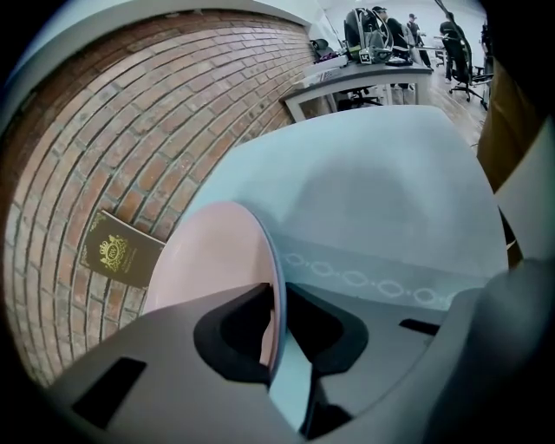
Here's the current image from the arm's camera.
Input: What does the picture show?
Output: A gripper is at the edge of a pale pink plate over a light blue surface, with a brick wall and a dark booklet with a gold emblem to the left and people and desks in the background.
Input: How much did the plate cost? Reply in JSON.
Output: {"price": null, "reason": "The photo can't show what the plate cost."}
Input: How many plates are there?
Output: There is one plate.
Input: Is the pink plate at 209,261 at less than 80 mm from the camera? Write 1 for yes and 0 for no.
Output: 0
